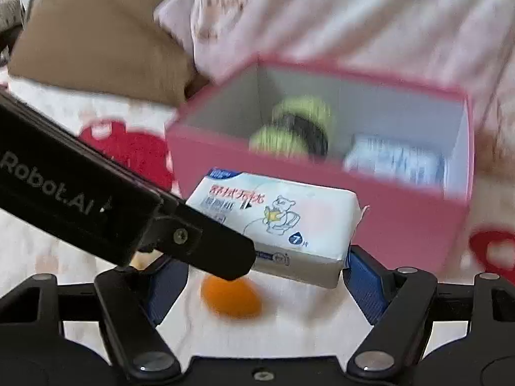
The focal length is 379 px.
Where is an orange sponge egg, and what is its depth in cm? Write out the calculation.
Pixel: (231, 296)
Endpoints: (200, 295), (262, 300)
Size in pixels = √((262 − 200)² + (300 − 295)²) = 62 px
Physical size ≈ 5.2 cm
Depth = focal length × physical size / size in pixels = 379 × 5.2 / 62 = 31.8 cm
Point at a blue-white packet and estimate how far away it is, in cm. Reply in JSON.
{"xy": [398, 163], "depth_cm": 43.5}
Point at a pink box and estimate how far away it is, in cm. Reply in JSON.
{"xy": [409, 218], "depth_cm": 29.0}
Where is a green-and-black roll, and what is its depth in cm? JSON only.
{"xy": [293, 128], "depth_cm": 41.0}
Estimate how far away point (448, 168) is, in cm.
43.9
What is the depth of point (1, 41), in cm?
116.8
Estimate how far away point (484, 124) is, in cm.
42.2
